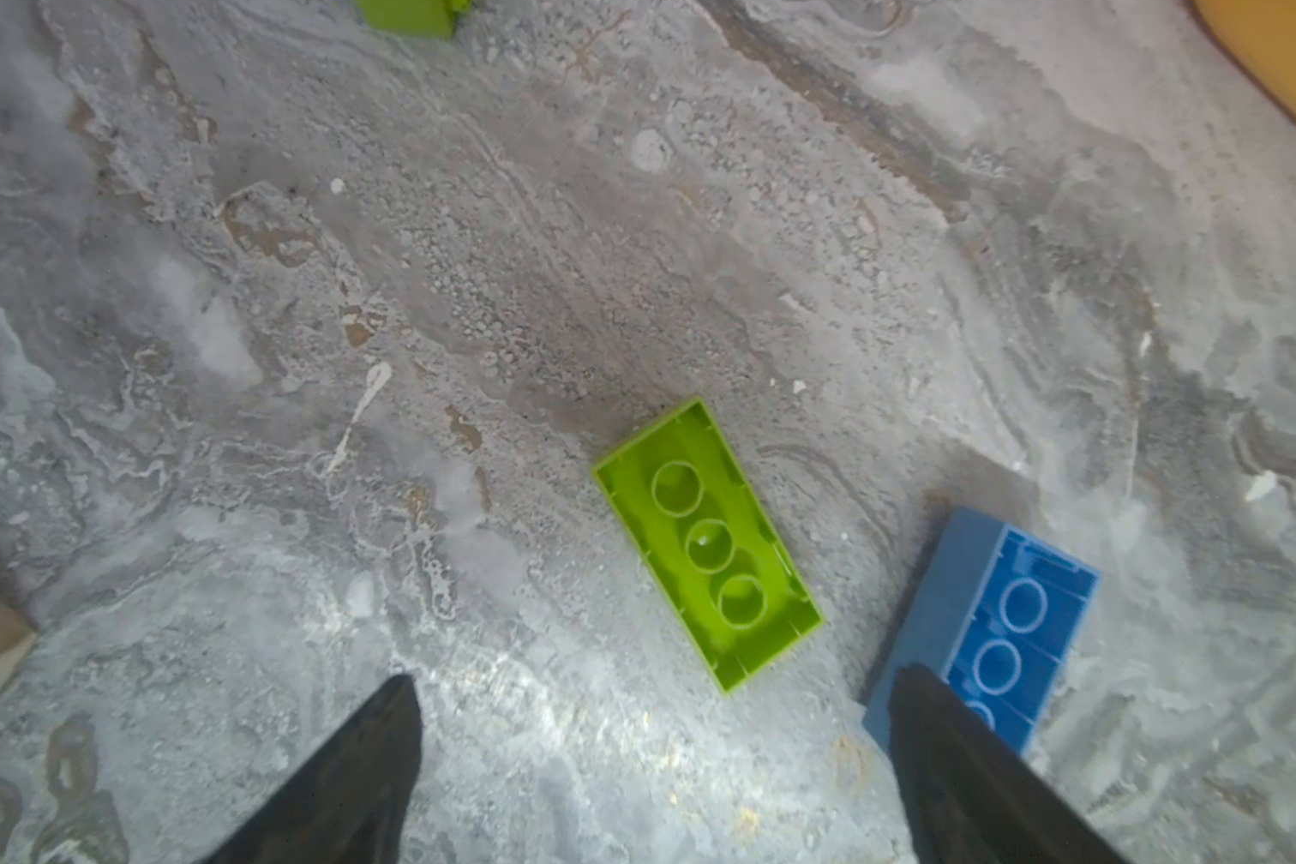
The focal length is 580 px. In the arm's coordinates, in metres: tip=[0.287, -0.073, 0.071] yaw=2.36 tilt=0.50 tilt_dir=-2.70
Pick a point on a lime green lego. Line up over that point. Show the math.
Lime green lego: at (681, 495)
Spot straight below the gripper: (618, 571)
Error right in the picture ≈ 0.014 m
Error up in the picture ≈ 0.021 m
Picture right, in the arm's axes = (cos(yaw), sin(yaw)) = (cos(2.36), sin(2.36)) = (-0.710, 0.704)
Picture up, in the arm's axes = (-sin(yaw), cos(yaw)) = (-0.704, -0.710)
Move = error right · picture right + error up · picture up = 0.014 · (-0.710, 0.704) + 0.021 · (-0.704, -0.710) = (-0.025, -0.005) m
Target = tip + move = (0.287, -0.073) + (-0.025, -0.005) = (0.262, -0.078) m
Length of the move = √((-0.025)² + (-0.005)²) = 0.025 m
Lined up before the move (within 0.02 m)? 0.025 ≥ 0.02, so no
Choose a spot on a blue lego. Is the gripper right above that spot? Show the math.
Blue lego: at (1000, 602)
Spot straight below the gripper: (618, 571)
Error right in the picture ≈ 0.093 m
Error up in the picture ≈ -0.005 m
Picture right, in the arm's axes = (cos(yaw), sin(yaw)) = (cos(2.36), sin(2.36)) = (-0.710, 0.704)
Picture up, in the arm's axes = (-sin(yaw), cos(yaw)) = (-0.704, -0.710)
Move = error right · picture right + error up · picture up = 0.093 · (-0.710, 0.704) + (-0.005) · (-0.704, -0.710) = (-0.063, 0.069) m
Target = tip + move = (0.287, -0.073) + (-0.063, 0.069) = (0.224, -0.004) m
Length of the move = √((-0.063)² + 0.069²) = 0.093 m
Lined up (within 0.02 m)? 0.093 ≥ 0.02, so no
